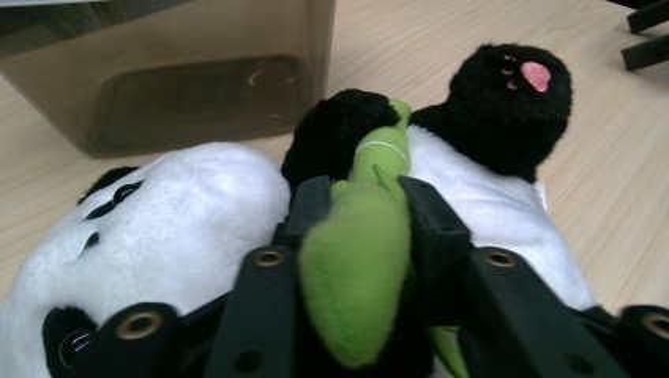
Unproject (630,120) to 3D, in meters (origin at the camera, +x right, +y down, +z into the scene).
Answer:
(0.264, -0.062, 0.303)

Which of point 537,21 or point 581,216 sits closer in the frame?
point 581,216

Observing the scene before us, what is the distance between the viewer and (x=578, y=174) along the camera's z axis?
0.26m

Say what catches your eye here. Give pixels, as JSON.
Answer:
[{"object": "green plush bamboo stalk", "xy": [355, 266]}]

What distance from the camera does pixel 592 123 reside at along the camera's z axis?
299 mm

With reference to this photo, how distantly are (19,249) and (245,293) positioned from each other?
23.9 cm

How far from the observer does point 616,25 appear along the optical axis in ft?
1.35

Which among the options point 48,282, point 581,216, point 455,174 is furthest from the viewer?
point 581,216

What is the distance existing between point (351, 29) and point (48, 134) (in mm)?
314

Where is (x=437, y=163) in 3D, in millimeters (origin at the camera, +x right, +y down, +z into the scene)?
(35, -9, 116)

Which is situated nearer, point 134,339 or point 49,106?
point 134,339

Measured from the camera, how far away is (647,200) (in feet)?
0.81

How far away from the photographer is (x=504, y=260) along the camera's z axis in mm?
71

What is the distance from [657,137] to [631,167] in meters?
0.05

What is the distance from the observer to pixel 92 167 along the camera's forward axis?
10.13 inches

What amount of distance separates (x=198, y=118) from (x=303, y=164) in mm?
154

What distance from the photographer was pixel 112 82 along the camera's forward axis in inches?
8.41

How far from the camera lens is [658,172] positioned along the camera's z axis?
0.26 m
